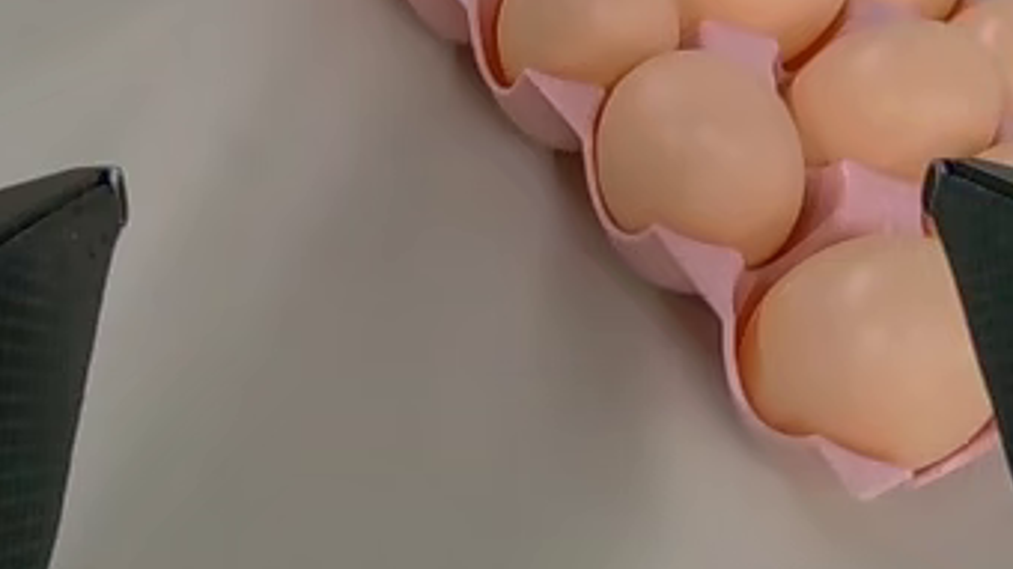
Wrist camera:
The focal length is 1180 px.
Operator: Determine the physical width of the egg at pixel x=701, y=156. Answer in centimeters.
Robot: 4.1
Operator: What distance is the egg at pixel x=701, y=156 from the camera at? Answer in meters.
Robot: 0.227
